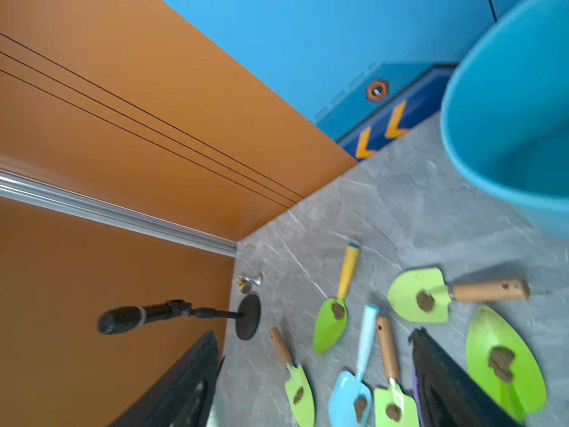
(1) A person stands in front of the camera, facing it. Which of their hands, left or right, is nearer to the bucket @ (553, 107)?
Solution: left
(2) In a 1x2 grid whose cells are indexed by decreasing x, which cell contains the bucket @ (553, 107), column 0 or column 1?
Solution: column 0
